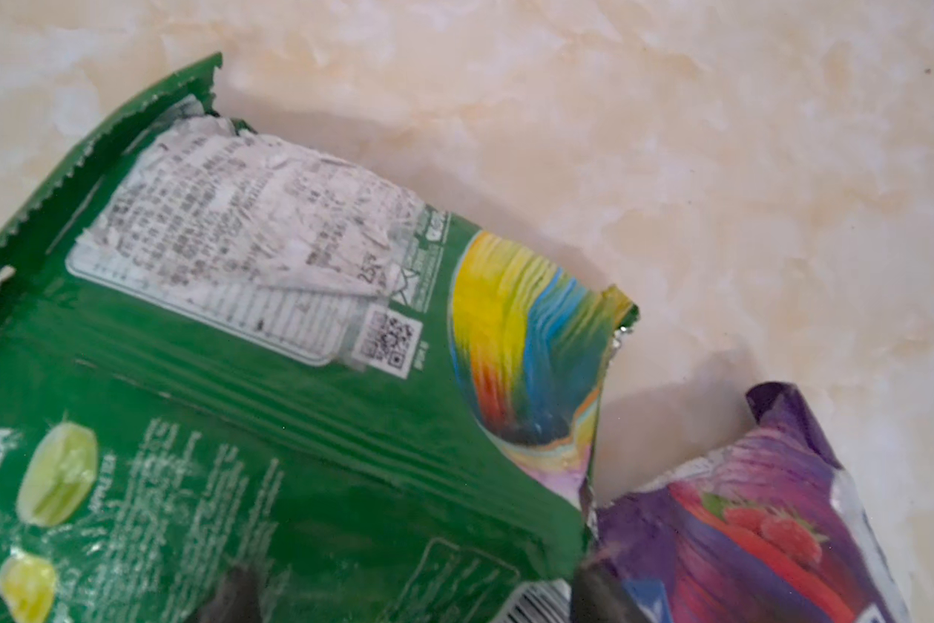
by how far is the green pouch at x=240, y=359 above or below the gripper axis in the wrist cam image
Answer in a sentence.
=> I'd say 38 mm up.
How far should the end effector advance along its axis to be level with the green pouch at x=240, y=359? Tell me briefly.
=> 17 mm more.
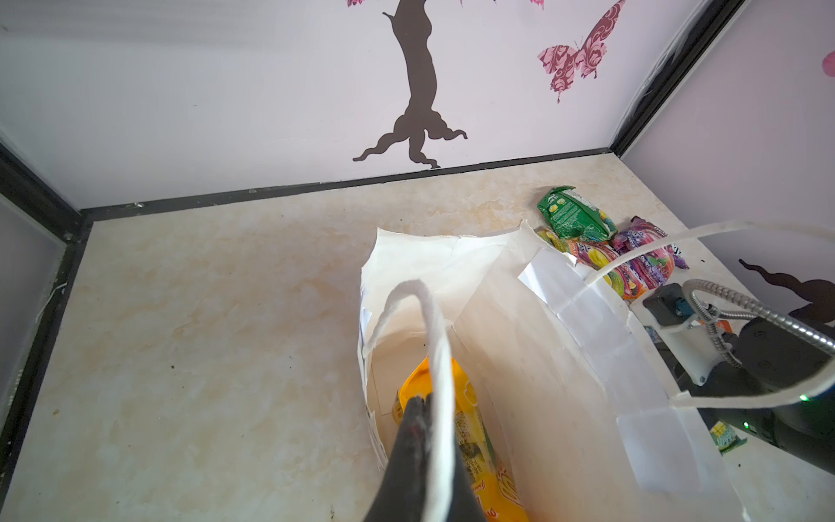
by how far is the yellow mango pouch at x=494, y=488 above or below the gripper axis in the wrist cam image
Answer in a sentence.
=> I'd say 231 mm down.
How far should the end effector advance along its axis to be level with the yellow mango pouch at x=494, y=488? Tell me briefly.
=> 93 mm more.
